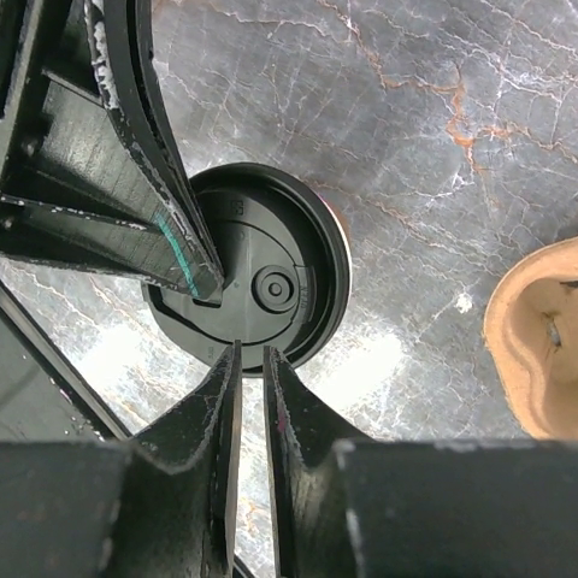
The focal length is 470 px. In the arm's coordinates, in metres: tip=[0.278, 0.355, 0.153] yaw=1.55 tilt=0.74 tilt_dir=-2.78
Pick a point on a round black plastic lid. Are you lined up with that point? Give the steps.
Round black plastic lid: pixel (282, 249)
Spot straight below the gripper: (279, 330)
Offset right in the picture ≈ 0.001 m
Offset up in the picture ≈ 0.031 m
Picture right, in the arm's axes = (cos(yaw), sin(yaw)) = (cos(1.55), sin(1.55)) = (0.021, 1.000)
Picture up, in the arm's axes = (-sin(yaw), cos(yaw)) = (-1.000, 0.021)
Move = offset right × picture right + offset up × picture up = 0.001 × (0.021, 1.000) + 0.031 × (-1.000, 0.021) = (-0.031, 0.002) m
Target = tip + move = (0.278, 0.355) + (-0.031, 0.002) = (0.247, 0.357) m
Length of the move = √((-0.031)² + 0.002²) = 0.031 m
Lined up (within 0.02 m)? 0.031 ≥ 0.02, so no
